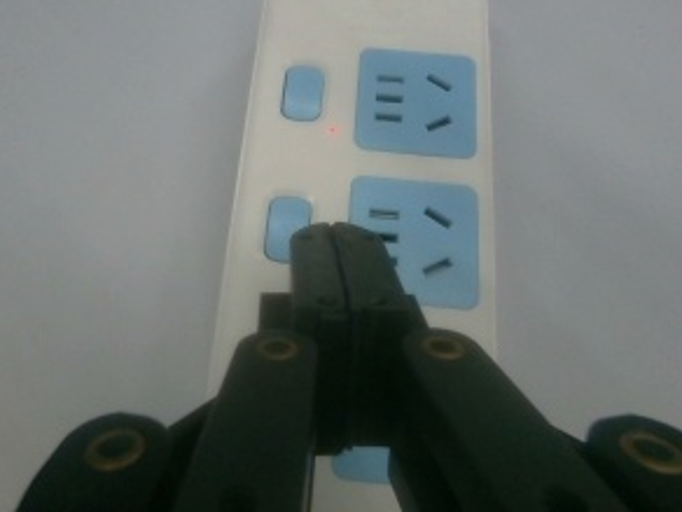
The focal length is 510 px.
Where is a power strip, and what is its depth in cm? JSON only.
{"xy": [260, 127], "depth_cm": 14.7}
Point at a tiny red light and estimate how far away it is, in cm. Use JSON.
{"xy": [332, 129], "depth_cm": 14.5}
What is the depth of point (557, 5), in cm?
19.5
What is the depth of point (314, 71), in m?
0.151
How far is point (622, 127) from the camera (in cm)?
17.8
